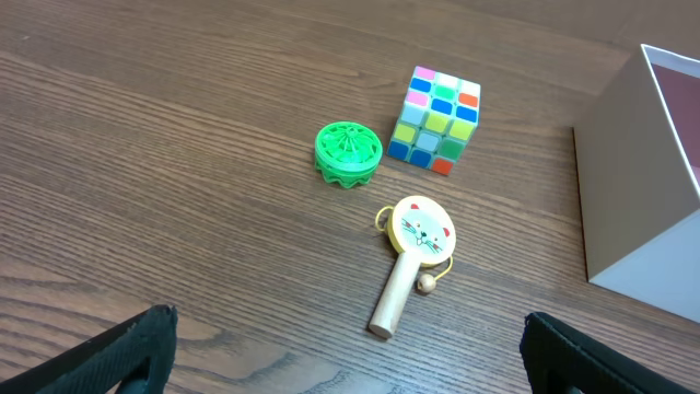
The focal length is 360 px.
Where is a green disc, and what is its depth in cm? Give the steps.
Location: (349, 152)
Opposite edges: (314, 154), (382, 154)
Size in the image = 382 − 314 = 68 px
Actual size ≈ 5.1 cm
Distance = focal length × actual size ÷ size in the image = 360 × 5.1 ÷ 68 = 27.0 cm
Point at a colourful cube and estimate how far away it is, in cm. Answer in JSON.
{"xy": [436, 118], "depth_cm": 26.0}
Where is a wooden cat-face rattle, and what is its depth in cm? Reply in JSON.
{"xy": [413, 252], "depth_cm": 23.0}
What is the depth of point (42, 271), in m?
0.202
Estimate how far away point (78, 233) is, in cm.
21.9
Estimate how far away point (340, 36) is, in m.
0.412
